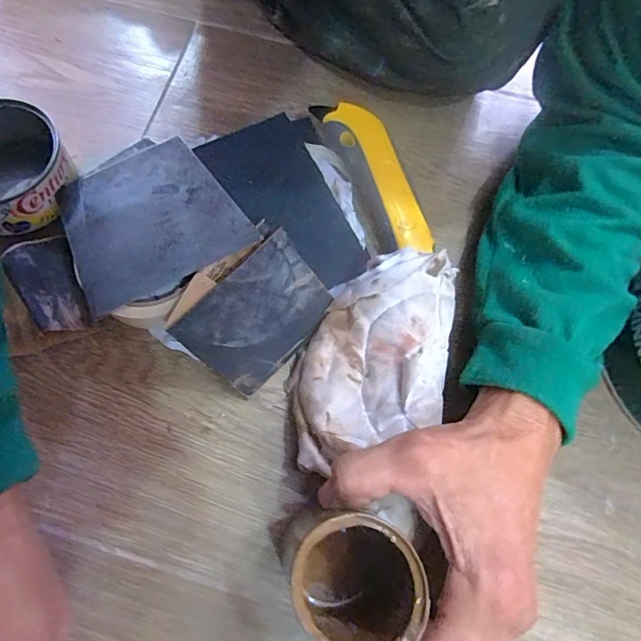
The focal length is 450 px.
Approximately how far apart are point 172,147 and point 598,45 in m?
0.260

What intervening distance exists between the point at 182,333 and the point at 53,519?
0.129 metres

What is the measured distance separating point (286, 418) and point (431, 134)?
250mm

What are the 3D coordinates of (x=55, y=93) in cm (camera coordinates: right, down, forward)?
(-21.1, -17.9, 32.9)

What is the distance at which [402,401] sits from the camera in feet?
0.868

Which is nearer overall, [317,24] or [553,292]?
[553,292]

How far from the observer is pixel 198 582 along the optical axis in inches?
9.77

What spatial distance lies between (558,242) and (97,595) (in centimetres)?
33.2

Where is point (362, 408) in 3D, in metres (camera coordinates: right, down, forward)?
(0.022, 0.051, 0.269)

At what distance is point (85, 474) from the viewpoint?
253 mm

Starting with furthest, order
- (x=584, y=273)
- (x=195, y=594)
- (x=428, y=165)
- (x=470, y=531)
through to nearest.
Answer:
(x=428, y=165), (x=584, y=273), (x=195, y=594), (x=470, y=531)

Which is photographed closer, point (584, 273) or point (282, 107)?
point (584, 273)

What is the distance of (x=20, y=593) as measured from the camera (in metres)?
0.170

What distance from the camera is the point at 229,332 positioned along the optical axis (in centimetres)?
26.8

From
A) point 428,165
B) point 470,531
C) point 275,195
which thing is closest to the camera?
point 470,531

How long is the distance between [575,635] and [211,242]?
0.305 m

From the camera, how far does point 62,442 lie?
255mm

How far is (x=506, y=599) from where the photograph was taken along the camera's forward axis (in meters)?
0.195

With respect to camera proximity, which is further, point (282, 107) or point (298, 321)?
point (282, 107)

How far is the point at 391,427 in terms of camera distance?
0.874 ft

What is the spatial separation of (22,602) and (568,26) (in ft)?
1.359

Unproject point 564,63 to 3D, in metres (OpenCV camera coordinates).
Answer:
(0.149, -0.161, 0.307)

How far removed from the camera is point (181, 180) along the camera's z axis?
0.287m
